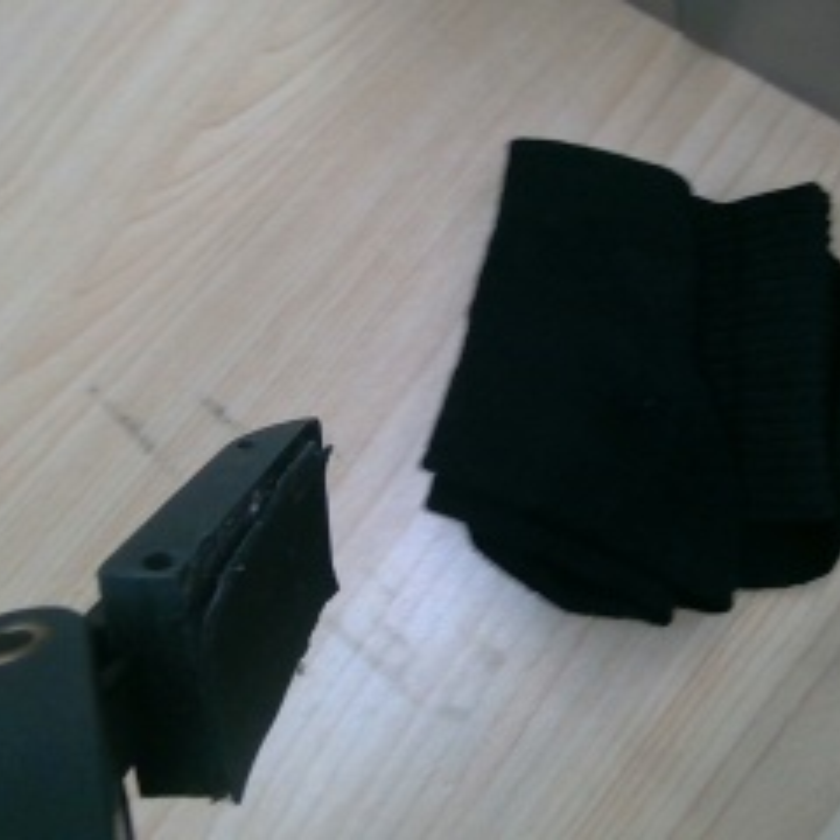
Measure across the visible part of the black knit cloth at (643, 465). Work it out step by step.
Actual size ~ 9.3 cm
Opposite edges: (618, 615), (690, 194)
Apparent size = sqrt((690 - 618)**2 + (615 - 194)**2) = 427 px
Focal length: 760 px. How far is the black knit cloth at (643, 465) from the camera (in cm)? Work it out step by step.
Depth = focal length * actual size / apparent size = 760 * 9.3 / 427 = 16.6 cm
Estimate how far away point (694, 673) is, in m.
0.179
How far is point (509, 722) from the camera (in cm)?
18.5
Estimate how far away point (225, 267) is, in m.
0.220
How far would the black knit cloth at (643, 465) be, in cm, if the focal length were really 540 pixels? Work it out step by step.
Depth = focal length * actual size / apparent size = 540 * 9.3 / 427 = 11.8 cm
